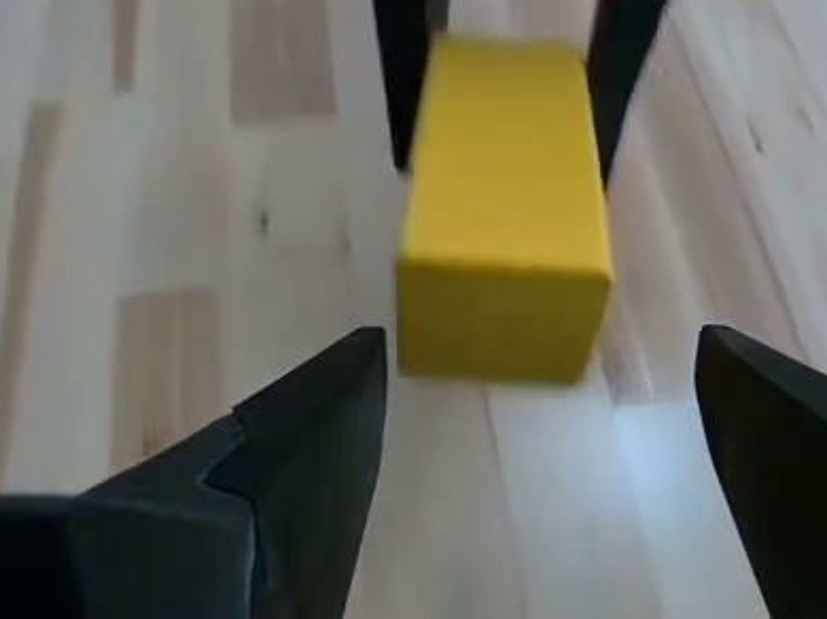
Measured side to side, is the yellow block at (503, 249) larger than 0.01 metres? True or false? true
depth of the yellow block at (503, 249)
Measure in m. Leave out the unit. 0.090
